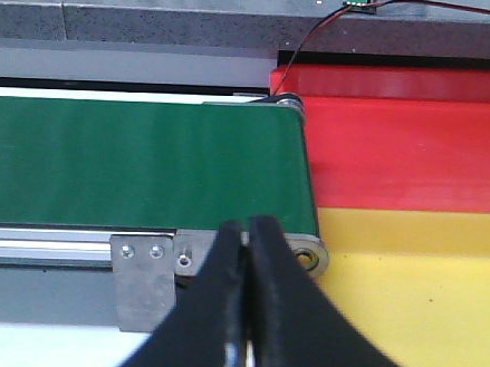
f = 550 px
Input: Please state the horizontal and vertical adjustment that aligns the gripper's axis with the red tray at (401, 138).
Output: To line the gripper up with the red tray at (401, 138) in its own frame, it should move 5.7 inches right and 5.4 inches down.
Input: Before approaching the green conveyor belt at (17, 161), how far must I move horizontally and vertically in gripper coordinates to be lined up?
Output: To center the green conveyor belt at (17, 161) on the tool axis, the gripper moves 5.7 inches left and 3.1 inches down.
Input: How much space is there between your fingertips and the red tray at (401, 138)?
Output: 17.1 inches.
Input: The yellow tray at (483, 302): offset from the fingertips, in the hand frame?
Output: Shift 5.6 inches right, 6.2 inches down and 7.1 inches forward.
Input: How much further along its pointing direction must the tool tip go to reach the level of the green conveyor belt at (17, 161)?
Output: I'd say 8.4 inches.
